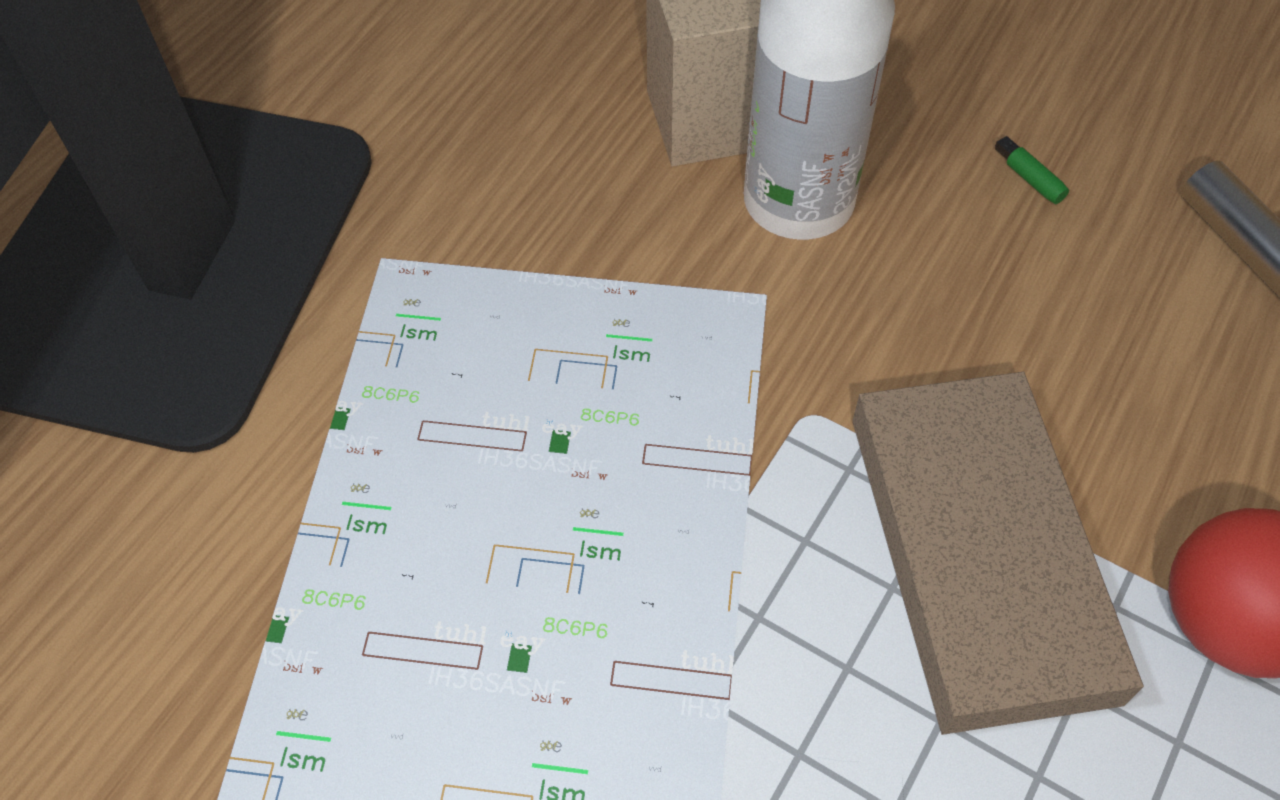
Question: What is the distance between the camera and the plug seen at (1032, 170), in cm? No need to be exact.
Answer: About 69 centimeters.

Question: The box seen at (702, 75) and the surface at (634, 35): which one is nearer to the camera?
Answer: The box seen at (702, 75), it seems.

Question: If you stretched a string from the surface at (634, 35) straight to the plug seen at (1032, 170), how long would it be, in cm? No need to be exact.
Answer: Estimated: 25 centimeters.

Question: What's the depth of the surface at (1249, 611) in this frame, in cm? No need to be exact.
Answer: I'd say 50 centimeters.

